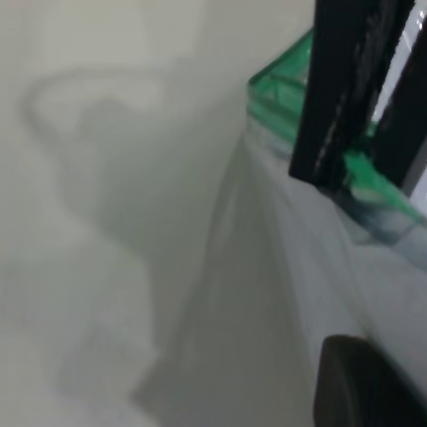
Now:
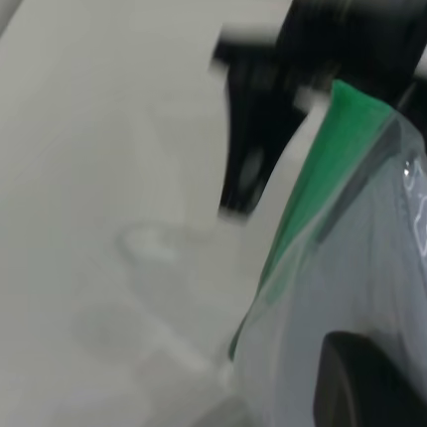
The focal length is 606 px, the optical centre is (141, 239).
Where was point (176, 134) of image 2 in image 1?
out of view
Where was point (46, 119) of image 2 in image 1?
out of view
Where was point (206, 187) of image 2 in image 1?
out of view
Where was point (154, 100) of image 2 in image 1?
out of view
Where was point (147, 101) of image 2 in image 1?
out of view
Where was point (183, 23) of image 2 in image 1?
out of view
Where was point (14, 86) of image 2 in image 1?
out of view
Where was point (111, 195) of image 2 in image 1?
out of view
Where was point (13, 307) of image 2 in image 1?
out of view
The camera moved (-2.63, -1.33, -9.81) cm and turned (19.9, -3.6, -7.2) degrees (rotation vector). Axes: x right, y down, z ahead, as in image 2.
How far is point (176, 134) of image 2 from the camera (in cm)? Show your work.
In image 1: out of view, so can't triangulate
Depth by eye ~ 50.3 cm
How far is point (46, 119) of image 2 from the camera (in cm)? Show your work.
In image 1: out of view, so can't triangulate
Depth by eye ~ 51.4 cm
